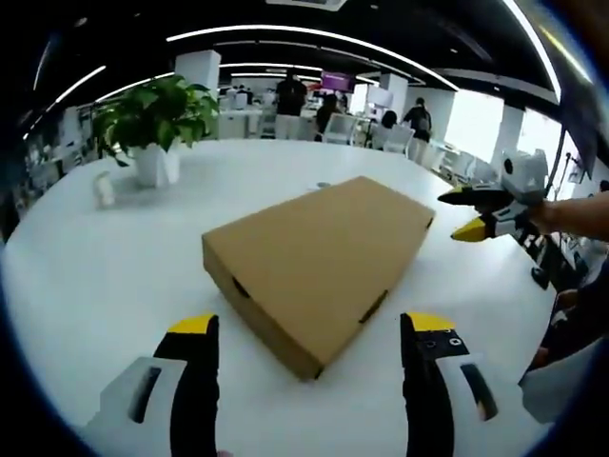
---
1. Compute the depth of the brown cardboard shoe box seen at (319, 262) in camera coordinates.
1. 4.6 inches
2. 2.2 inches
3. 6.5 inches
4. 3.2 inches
3
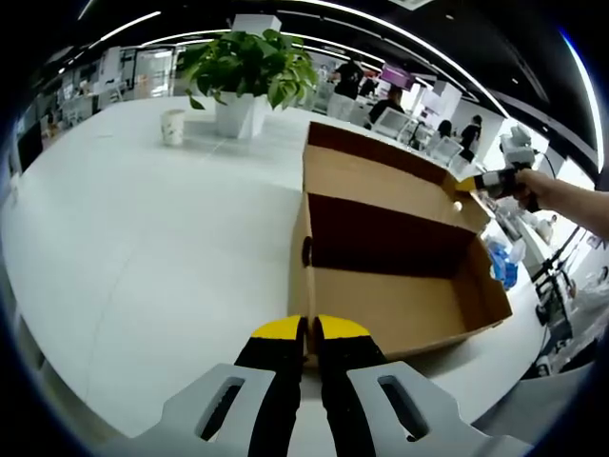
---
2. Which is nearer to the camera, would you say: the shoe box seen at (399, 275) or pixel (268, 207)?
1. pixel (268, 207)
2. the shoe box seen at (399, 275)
2
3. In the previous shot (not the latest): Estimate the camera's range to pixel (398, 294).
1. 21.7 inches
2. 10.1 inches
2
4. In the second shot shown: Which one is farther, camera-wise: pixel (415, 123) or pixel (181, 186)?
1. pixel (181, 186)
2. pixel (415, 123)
2
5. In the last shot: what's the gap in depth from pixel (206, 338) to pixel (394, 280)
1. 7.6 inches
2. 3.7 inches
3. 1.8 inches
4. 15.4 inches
2
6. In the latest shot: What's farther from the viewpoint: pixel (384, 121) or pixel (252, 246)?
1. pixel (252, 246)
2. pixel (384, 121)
2
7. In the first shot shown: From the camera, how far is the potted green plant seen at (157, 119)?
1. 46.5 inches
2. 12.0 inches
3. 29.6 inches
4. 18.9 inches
2
